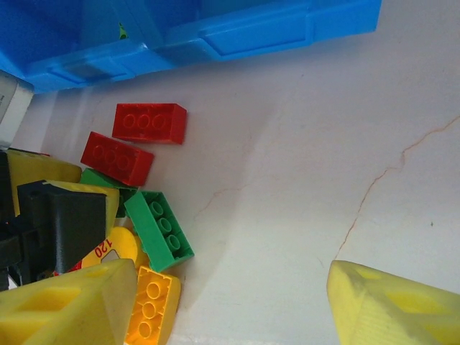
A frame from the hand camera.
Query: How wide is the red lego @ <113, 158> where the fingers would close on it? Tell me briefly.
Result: I'd estimate 31 mm.
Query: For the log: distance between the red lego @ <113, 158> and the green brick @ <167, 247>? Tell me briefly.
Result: Roughly 99 mm in a straight line.
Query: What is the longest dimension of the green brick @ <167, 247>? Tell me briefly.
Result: Approximately 64 mm.
